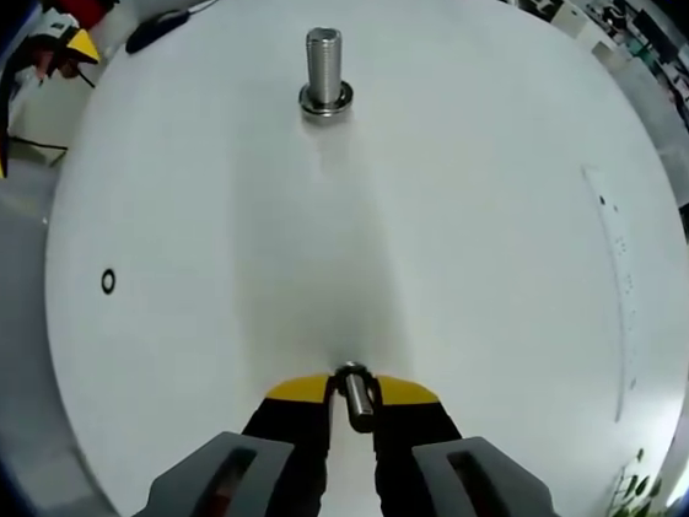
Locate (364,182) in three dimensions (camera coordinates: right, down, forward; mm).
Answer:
(12, -46, 153)

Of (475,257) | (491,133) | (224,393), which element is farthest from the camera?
(491,133)

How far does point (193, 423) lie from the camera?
0.391 ft

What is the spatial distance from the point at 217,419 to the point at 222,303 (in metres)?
0.07

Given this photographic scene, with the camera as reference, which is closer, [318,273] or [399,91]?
[318,273]

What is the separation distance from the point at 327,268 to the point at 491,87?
0.756 feet

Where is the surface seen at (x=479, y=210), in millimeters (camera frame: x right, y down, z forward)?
(88, -32, 152)

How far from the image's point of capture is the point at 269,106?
0.16m

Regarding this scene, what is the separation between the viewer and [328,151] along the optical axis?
15.6 cm

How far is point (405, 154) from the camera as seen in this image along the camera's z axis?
158mm

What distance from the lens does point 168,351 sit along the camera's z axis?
128 millimetres

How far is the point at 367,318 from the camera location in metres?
0.14

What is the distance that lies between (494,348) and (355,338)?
88 millimetres

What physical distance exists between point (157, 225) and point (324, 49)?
150mm

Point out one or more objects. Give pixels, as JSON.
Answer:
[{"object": "small bolt", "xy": [358, 402]}]

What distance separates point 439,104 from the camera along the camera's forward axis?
0.17 meters

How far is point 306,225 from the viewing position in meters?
0.15

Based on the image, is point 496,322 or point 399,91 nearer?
point 496,322
